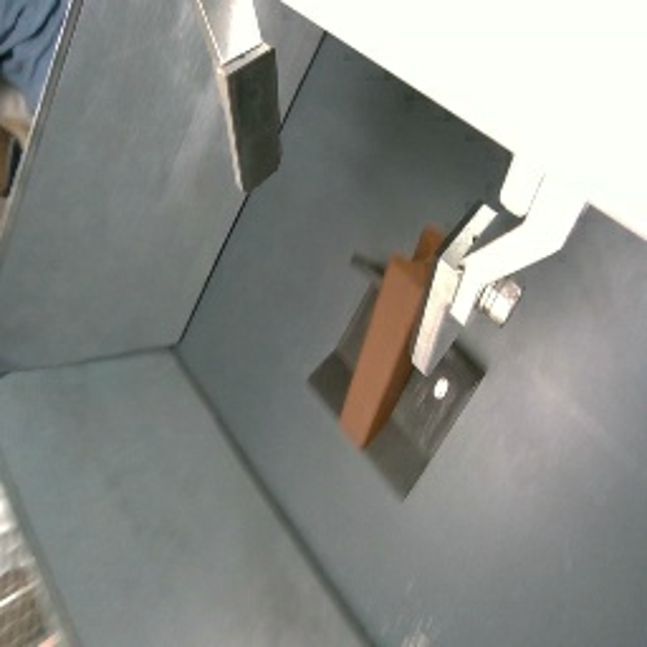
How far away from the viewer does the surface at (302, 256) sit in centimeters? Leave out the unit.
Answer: 42.5
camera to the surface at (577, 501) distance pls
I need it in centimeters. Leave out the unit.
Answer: 30.9
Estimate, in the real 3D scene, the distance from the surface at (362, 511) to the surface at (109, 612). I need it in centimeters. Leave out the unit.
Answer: 25.6
